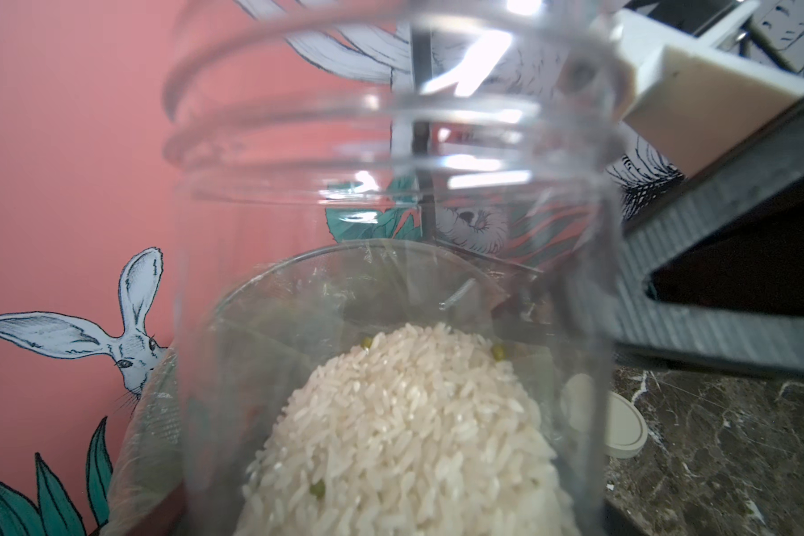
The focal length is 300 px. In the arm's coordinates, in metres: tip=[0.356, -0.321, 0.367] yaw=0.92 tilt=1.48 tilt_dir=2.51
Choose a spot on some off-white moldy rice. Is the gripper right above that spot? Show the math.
Off-white moldy rice: at (411, 423)
Going straight down, the gripper lands: below the image
Error right in the image ≈ 0.012 m
Error up in the image ≈ -0.016 m (as if seen from straight overhead; perspective puts the point's pixel above the landing spot)
Image right, in the arm's axes = (cos(yaw), sin(yaw)) = (cos(0.92), sin(0.92)) = (0.606, 0.796)
Image up, in the arm's axes = (-sin(yaw), cos(yaw)) = (-0.796, 0.606)
Move = error right × image right + error up × image up = 0.012 × (0.606, 0.796) + (-0.016) × (-0.796, 0.606) = (0.020, 0.000) m
Target = tip + move = (0.356, -0.321) + (0.020, 0.000) = (0.376, -0.321) m
Distance to move = √(0.020² + 0.000²) = 0.02000 m
Lined up (within 0.02 m)? 0.02000 ≥ 0.02, so no
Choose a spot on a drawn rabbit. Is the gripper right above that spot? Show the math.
Drawn rabbit: at (56, 336)
Going straight down, the gripper lands: below the image
Error right in the image ≈ -0.386 m
Error up in the image ≈ 0.189 m
Image right, in the arm's axes = (cos(yaw), sin(yaw)) = (cos(0.92), sin(0.92)) = (0.606, 0.796)
Image up, in the arm's axes = (-sin(yaw), cos(yaw)) = (-0.796, 0.606)
Move = error right × image right + error up × image up = -0.386 × (0.606, 0.796) + 0.189 × (-0.796, 0.606) = (-0.384, -0.193) m
Target = tip + move = (0.356, -0.321) + (-0.384, -0.193) = (-0.028, -0.514) m
Distance to move = √((-0.384)² + (-0.193)²) = 0.430 m
Lined up (within 0.02 m)? 0.430 ≥ 0.02, so no
